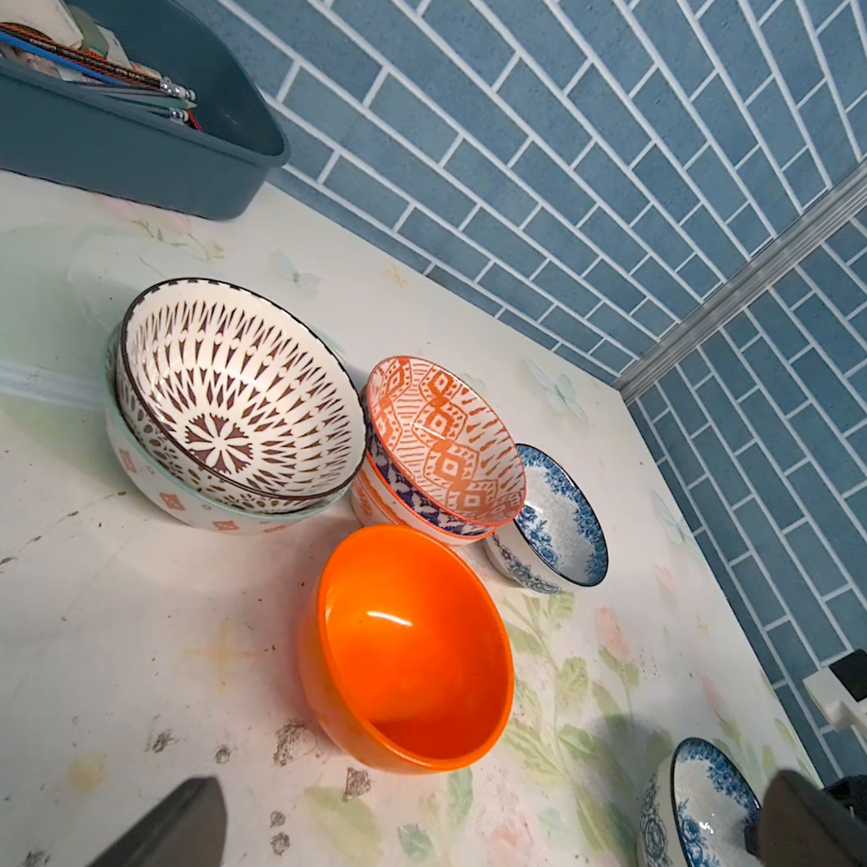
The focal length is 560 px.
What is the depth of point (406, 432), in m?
0.37
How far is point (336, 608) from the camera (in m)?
0.27
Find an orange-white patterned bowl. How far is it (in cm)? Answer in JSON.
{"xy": [443, 437], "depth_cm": 38.7}
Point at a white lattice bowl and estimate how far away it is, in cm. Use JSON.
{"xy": [234, 388], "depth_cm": 29.6}
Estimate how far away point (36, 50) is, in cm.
33.7
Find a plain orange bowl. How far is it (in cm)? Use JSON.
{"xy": [404, 654], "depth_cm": 29.9}
